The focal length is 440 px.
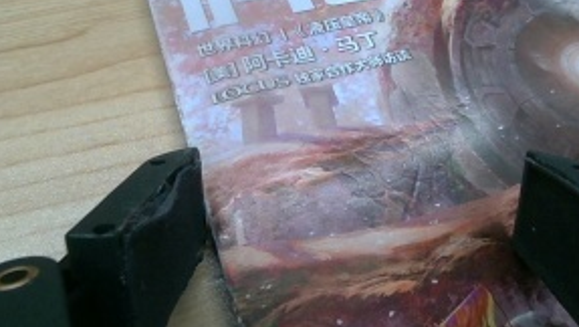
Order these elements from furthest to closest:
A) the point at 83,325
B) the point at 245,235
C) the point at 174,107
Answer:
the point at 174,107
the point at 245,235
the point at 83,325

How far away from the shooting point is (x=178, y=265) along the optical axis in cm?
8.0

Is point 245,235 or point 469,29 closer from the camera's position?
point 245,235

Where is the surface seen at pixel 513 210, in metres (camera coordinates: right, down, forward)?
(0.049, 0.010, 0.094)

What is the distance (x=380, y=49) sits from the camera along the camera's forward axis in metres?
0.13

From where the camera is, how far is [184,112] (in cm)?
11.9

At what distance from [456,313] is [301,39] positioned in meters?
0.09

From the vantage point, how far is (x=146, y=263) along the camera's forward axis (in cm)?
6.9

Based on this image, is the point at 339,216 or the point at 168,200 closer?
the point at 168,200

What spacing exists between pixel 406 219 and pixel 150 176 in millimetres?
55

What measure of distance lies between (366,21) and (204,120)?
0.197 feet

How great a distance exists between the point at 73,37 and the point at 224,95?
52 mm

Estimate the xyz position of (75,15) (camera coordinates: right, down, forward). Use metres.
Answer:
(-0.066, -0.046, 0.138)

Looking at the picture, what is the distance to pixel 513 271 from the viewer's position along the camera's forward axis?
0.09m

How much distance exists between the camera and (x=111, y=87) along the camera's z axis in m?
0.12

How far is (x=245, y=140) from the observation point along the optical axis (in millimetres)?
114

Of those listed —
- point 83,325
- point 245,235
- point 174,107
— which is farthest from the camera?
point 174,107

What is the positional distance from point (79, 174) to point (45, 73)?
3.6 cm

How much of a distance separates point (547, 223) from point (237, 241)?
60 millimetres

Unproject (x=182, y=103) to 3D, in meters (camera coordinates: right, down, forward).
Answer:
(-0.029, -0.016, 0.120)

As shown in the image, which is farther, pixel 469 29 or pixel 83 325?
pixel 469 29

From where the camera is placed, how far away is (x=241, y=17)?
13.5 centimetres

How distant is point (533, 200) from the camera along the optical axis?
80 mm
